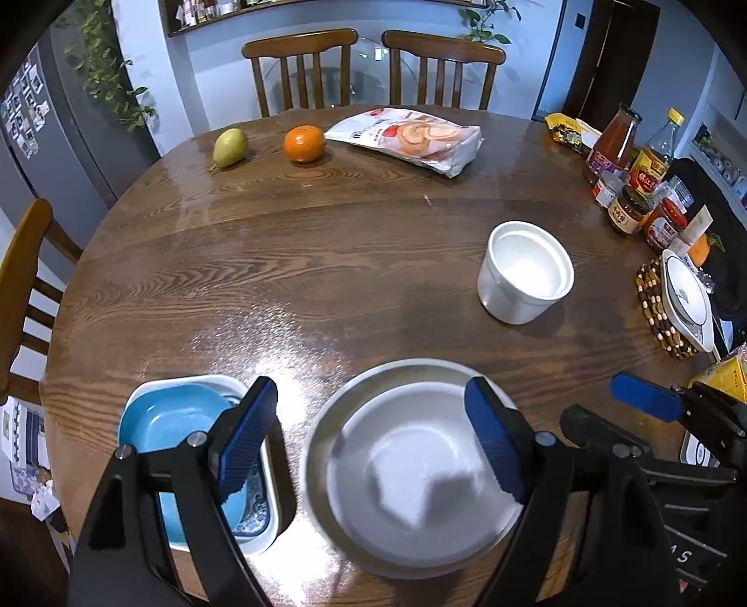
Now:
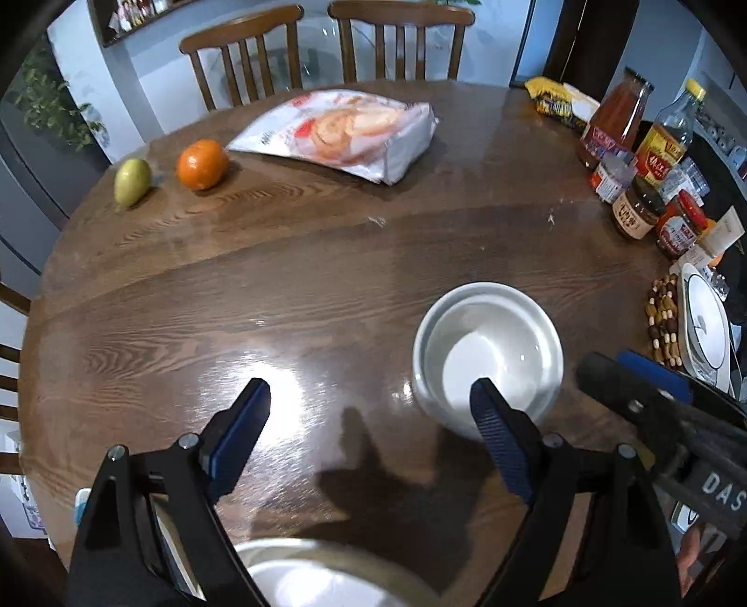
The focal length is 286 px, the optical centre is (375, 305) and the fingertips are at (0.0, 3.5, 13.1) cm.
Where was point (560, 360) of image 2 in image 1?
[571, 279]
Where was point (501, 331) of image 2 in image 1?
[532, 259]
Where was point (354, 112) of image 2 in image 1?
[427, 125]
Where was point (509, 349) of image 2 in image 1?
[538, 271]
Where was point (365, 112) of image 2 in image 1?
[436, 125]
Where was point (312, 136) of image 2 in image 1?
[398, 136]
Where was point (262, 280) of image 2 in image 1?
[365, 224]
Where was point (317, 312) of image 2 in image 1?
[408, 246]
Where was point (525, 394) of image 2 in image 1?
[550, 292]
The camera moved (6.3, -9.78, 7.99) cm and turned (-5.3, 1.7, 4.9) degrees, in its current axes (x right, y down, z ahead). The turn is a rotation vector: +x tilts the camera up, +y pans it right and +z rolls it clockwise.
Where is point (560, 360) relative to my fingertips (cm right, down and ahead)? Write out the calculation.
Match in image 1: (571, 279)
Lens distortion: too large to triangulate
Estimated depth ~ 13.2 cm
Right of the camera ~ 10.2 cm
Down from the camera ~ 3.0 cm
Offset = (right, down, depth) - fingertips = (10.2, 3.0, 13.2) - (0.0, 3.5, 13.1) = (10.2, -0.5, 0.1) cm
Would the fingertips close on that exact spot? no
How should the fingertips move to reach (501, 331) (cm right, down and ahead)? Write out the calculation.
Match in image 1: (532, 259)
Lens distortion: too large to triangulate
Estimated depth ~ 16.9 cm
Right of the camera ~ 8.0 cm
Down from the camera ~ 1.7 cm
Offset = (right, down, depth) - fingertips = (8.0, 1.7, 16.9) - (0.0, 3.5, 13.1) = (8.0, -1.8, 3.8) cm
Would the fingertips close on that exact spot? no
